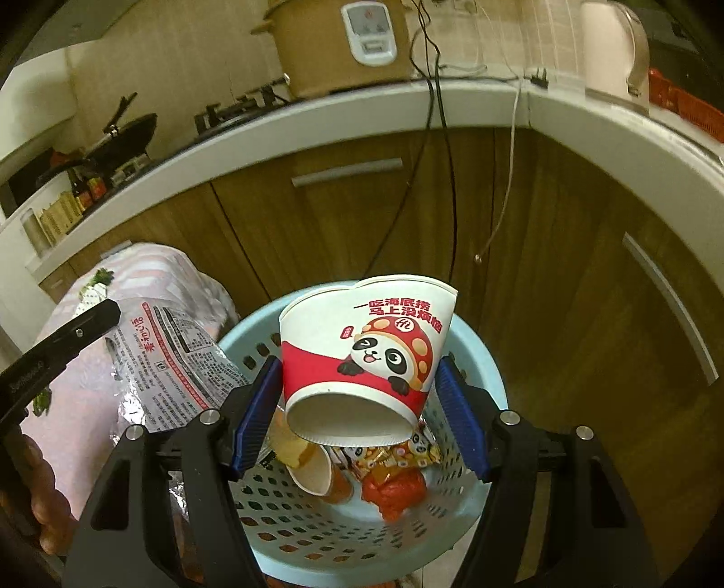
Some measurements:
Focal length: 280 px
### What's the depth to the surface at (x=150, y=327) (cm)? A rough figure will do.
22

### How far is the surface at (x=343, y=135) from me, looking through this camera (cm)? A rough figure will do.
29

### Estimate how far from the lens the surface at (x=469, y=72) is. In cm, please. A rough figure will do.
48

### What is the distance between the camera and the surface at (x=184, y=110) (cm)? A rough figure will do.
68

